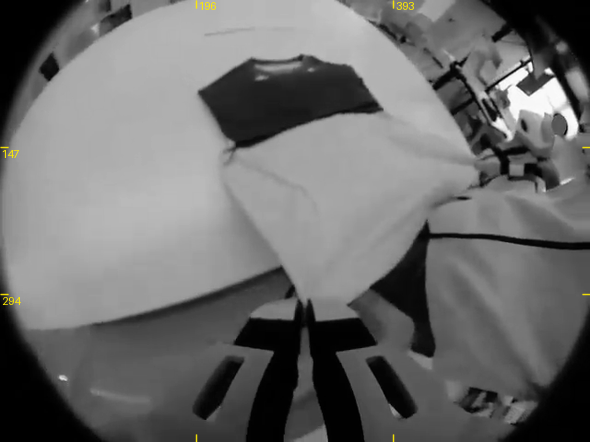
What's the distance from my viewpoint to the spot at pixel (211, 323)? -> 20.4 cm
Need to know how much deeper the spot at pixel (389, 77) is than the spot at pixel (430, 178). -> 19.8 cm
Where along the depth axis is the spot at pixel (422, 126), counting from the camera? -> 39.9 cm
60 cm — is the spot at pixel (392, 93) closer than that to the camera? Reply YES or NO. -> YES
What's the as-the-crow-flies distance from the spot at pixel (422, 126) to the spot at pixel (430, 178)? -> 29.1 cm
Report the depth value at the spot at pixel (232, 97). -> 26.6 cm
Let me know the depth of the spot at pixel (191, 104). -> 25.1 cm
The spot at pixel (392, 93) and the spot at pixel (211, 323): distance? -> 60.5 cm
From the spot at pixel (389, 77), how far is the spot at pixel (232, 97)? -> 44.2 cm
